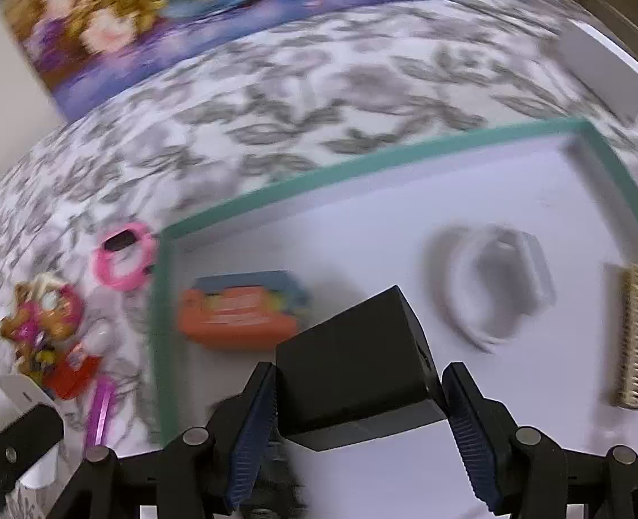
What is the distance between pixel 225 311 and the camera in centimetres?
17.4

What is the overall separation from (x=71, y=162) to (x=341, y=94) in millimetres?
348

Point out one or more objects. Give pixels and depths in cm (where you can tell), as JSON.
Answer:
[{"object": "tray", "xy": [637, 186], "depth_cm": 13.7}, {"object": "white band", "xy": [495, 282]}, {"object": "black toy car", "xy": [269, 503], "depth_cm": 12.9}, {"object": "orange case", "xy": [241, 313], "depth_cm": 17.1}, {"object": "white box", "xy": [611, 73], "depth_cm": 17.7}, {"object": "purple stick", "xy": [102, 410], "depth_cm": 18.8}]

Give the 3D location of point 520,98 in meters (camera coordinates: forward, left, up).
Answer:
(0.219, -0.154, 0.131)

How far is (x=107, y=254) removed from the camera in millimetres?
244

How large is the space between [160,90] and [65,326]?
28.4 cm

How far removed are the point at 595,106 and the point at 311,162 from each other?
0.24 metres

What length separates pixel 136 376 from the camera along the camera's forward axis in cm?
20.0

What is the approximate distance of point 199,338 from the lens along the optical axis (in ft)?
0.57

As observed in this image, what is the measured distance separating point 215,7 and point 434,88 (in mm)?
285

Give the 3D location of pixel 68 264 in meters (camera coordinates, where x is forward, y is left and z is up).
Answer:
(0.267, 0.239, -0.001)

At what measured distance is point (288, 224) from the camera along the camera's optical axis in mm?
211

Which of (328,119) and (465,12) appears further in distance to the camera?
(465,12)

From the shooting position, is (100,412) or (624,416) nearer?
(624,416)

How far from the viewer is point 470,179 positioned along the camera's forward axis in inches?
7.68

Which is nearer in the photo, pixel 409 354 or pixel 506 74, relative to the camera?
pixel 409 354

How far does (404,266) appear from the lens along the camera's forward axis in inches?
7.19

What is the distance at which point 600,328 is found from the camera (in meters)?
0.14
